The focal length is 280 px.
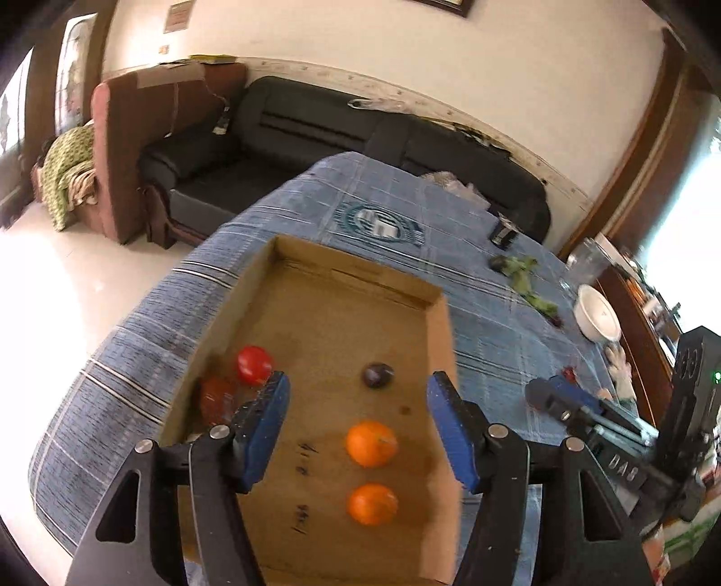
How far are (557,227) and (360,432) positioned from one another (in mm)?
1802

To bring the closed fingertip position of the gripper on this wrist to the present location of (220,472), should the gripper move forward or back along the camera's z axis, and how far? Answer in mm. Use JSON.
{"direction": "back", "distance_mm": 74}

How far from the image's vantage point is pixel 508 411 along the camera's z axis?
0.884 feet

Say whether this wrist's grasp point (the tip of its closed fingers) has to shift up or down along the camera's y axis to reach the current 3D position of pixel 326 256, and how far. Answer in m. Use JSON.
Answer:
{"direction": "up", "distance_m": 0.086}

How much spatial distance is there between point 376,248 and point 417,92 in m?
1.350

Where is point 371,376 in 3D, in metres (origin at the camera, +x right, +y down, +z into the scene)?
(0.010, 0.062, 0.230)

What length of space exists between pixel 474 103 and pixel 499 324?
55.46 inches

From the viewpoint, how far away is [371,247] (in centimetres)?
38.7

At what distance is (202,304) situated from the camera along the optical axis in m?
0.230

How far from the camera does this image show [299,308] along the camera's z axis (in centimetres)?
27.2

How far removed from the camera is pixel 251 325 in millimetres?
240

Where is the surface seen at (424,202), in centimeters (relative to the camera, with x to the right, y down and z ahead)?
(14.4, -22.2, 57.1)

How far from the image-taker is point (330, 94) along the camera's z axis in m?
1.122

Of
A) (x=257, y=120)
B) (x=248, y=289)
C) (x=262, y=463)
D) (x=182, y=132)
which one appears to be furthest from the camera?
(x=257, y=120)

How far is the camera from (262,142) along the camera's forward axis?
1.216 meters

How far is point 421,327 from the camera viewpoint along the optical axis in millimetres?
310

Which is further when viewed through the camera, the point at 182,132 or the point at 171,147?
the point at 182,132

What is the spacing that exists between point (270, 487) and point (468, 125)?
165.5cm

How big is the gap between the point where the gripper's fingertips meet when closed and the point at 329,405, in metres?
0.100

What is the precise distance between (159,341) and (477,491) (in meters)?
0.242

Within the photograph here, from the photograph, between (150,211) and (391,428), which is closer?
(391,428)

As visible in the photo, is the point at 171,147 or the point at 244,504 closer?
the point at 244,504

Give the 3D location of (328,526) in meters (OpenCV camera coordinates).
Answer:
(-0.021, 0.156, 0.148)

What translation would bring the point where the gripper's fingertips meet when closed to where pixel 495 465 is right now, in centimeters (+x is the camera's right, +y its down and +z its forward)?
(3.9, 1.1, -6.9)

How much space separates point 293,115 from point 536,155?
1353 millimetres

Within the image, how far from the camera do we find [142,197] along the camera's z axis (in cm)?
101.6

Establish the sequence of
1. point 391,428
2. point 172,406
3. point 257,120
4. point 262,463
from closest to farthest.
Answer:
point 262,463 < point 172,406 < point 391,428 < point 257,120
